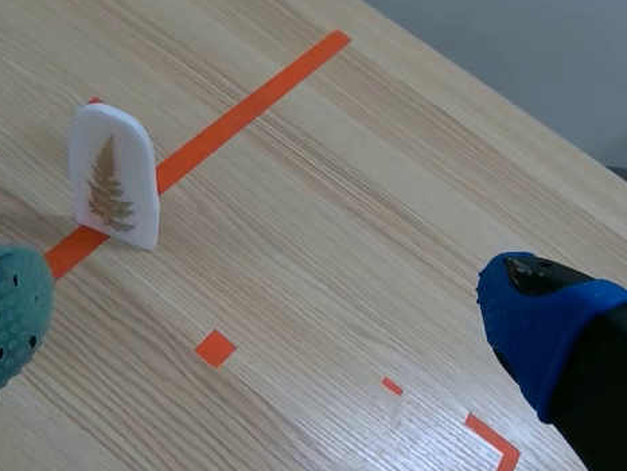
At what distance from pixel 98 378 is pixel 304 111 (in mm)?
272

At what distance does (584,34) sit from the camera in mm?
1122

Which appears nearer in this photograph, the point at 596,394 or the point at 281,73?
the point at 596,394

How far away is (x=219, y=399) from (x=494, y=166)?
323 mm

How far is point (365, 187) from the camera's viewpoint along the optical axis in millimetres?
433

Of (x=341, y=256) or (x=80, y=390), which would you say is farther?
(x=341, y=256)

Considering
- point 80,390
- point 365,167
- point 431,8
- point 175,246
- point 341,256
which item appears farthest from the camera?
point 431,8

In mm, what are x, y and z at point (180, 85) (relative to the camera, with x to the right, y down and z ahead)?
(-110, -124, 438)

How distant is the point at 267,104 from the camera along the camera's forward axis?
45.1cm

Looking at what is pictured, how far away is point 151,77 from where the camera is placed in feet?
1.425

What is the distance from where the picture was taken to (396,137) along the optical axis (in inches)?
18.51

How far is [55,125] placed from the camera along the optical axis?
0.388m

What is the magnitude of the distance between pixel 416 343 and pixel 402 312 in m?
0.024

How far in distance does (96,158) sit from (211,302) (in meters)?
0.119

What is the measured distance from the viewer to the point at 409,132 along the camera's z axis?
479 mm

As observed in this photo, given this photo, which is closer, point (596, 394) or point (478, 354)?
point (596, 394)

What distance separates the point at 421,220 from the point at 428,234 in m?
0.014

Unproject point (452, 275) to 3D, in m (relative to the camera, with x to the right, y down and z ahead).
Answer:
(0.109, 0.031, 0.411)

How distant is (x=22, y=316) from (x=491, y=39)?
3.940ft

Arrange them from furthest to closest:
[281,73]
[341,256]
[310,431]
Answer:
[281,73]
[341,256]
[310,431]

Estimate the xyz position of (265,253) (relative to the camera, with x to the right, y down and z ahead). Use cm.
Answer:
(-3.4, 1.3, 37.8)

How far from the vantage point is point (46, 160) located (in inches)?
14.61

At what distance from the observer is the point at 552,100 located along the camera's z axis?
1295 mm
